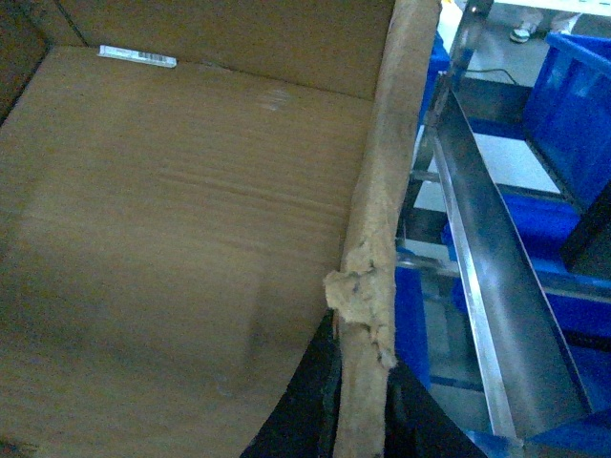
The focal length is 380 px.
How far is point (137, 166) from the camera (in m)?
0.284
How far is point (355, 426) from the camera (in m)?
0.072
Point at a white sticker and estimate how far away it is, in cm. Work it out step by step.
Pixel: (139, 55)
Opposite edges: (98, 50), (175, 63)
Apparent size = √((175 - 98)² + (63 - 50)²) = 78 px
Actual size ≈ 6.8 cm
Depth = focal length × actual size / apparent size = 380 × 6.8 / 78 = 33.1 cm
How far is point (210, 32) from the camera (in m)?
0.290
